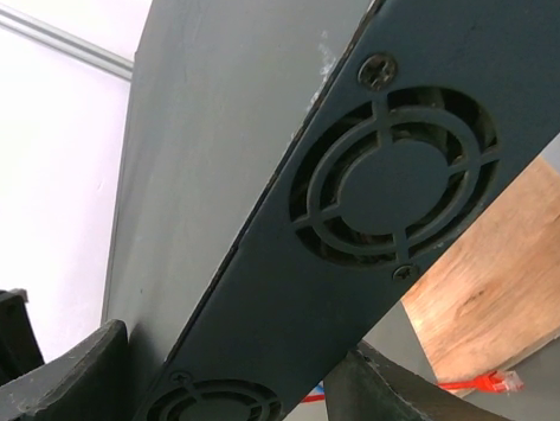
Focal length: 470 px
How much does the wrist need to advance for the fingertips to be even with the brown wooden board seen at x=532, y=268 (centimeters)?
13.9 cm

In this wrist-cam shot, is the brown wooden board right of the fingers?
yep

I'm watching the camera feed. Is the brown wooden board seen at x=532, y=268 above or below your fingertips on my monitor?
above

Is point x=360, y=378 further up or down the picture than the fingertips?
down

